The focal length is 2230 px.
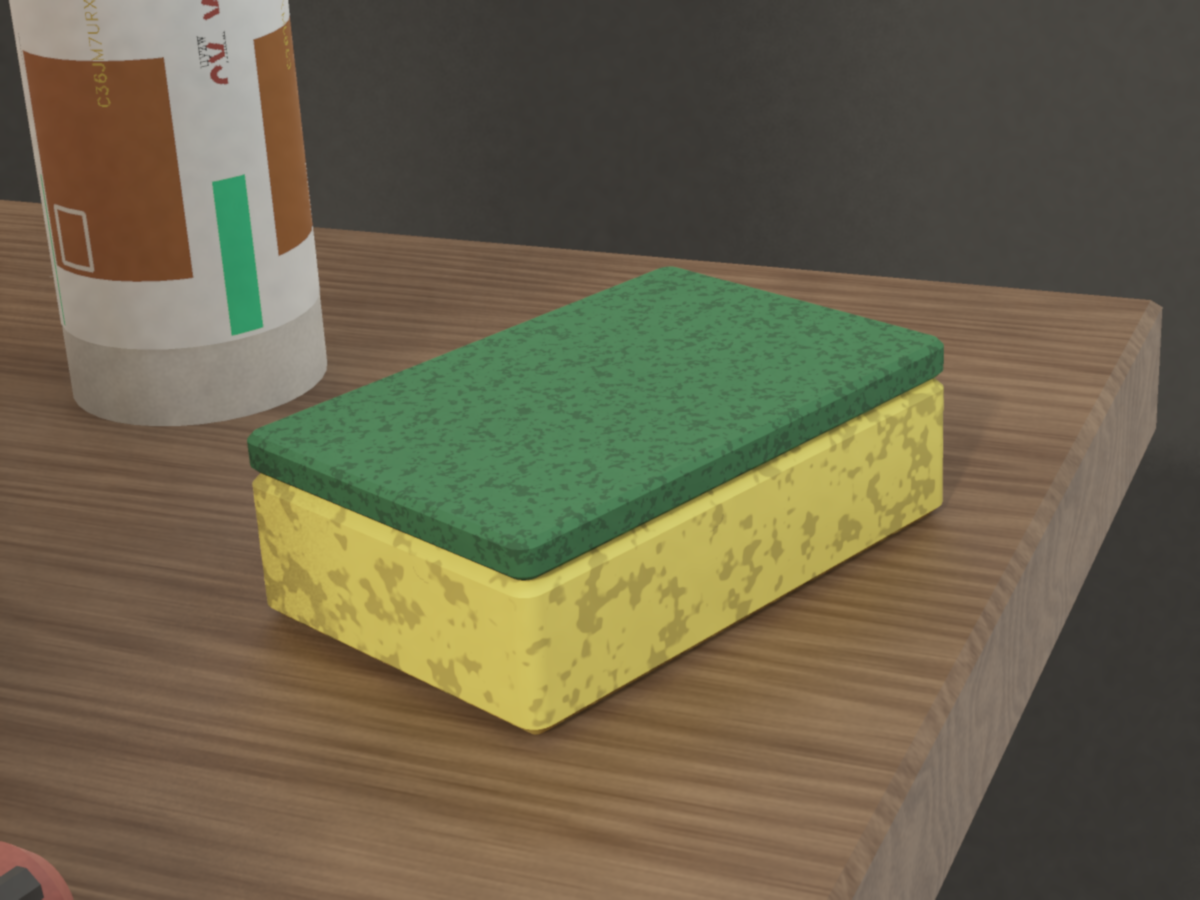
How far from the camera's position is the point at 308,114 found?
798mm

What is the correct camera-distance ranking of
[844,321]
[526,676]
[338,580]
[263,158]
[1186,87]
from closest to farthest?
1. [526,676]
2. [338,580]
3. [844,321]
4. [263,158]
5. [1186,87]

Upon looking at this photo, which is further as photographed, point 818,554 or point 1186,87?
point 1186,87

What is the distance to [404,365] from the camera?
427mm

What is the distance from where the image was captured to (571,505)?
296mm

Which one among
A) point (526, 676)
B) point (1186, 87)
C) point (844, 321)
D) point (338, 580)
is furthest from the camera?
point (1186, 87)

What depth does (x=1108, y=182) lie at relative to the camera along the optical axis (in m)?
0.693

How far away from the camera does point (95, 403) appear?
410 millimetres

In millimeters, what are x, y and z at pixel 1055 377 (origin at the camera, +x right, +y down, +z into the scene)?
(83, -13, 405)

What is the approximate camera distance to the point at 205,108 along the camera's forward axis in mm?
384

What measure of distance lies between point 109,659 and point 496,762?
6.7 centimetres

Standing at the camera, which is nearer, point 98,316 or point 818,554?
point 818,554

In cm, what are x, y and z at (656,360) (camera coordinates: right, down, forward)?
(0.9, -1.4, 34.2)

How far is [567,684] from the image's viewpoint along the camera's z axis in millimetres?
299

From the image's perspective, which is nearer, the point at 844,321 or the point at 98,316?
the point at 844,321

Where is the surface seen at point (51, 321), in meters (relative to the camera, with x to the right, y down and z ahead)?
(-0.113, -0.027, 0.460)

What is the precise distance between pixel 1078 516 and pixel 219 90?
0.164m

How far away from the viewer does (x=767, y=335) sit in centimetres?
34.9

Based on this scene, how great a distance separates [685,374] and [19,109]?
0.575 meters

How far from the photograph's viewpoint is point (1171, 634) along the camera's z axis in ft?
2.448

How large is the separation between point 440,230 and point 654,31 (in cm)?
11.4

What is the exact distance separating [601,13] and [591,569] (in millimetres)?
470

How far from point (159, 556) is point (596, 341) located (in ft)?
0.256
